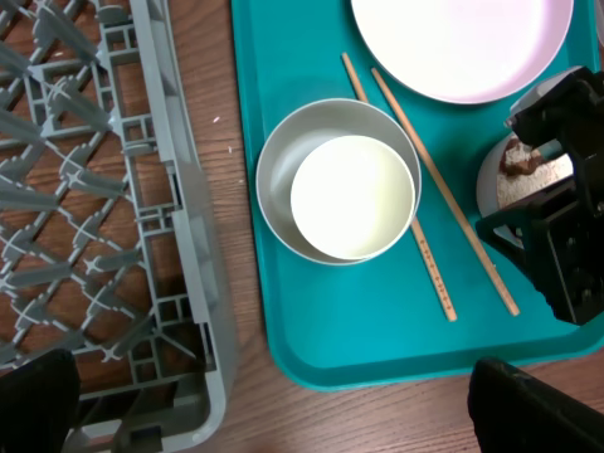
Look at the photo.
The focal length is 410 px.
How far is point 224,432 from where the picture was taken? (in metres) 0.333 m.
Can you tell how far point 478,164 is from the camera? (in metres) 0.359 m.
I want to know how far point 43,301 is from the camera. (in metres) 0.294 m.
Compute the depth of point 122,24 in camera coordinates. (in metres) 0.306 m.
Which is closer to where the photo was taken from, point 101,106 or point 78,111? Point 78,111.
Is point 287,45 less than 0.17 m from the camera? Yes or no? No.
